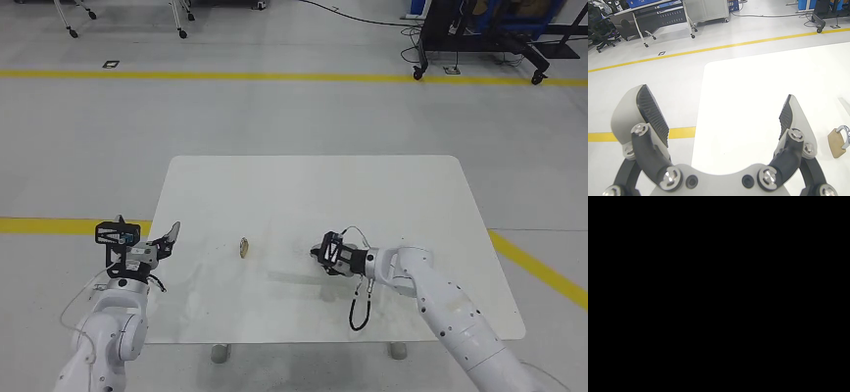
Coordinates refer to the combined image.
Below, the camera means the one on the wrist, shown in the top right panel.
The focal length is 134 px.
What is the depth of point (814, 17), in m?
2.038
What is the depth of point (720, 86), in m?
0.417
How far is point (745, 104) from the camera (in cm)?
35.4
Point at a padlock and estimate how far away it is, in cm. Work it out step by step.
Pixel: (839, 141)
Endpoints: (836, 128), (844, 152)
Apparent span = √((844 - 836)² + (152 - 128)²) = 25 px
Real span ≈ 4.2 cm
Depth = focal length × real span / apparent span = 134 × 4.2 / 25 = 22.5 cm
